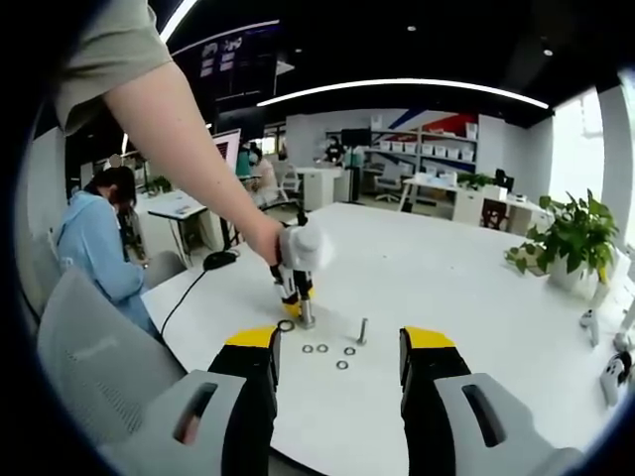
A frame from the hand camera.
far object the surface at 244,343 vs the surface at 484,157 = the surface at 484,157
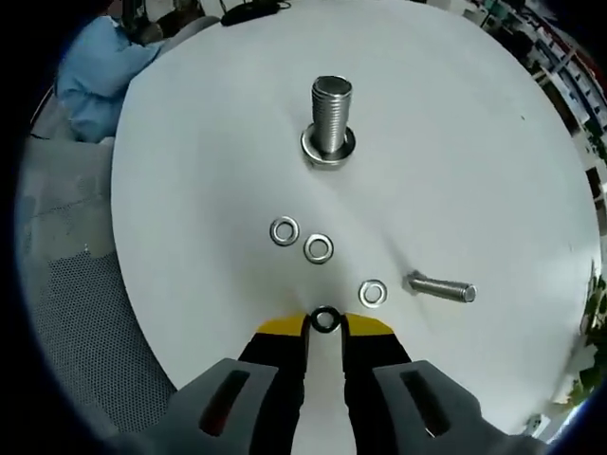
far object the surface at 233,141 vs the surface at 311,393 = the surface at 233,141
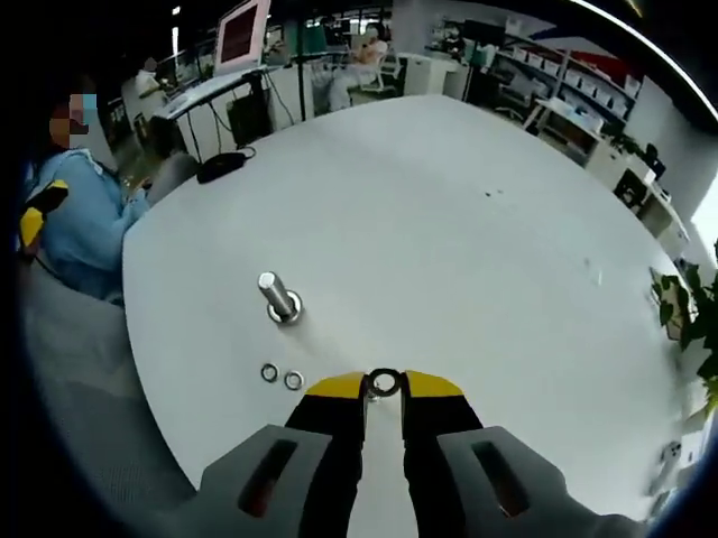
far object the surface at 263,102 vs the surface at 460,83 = the surface at 460,83
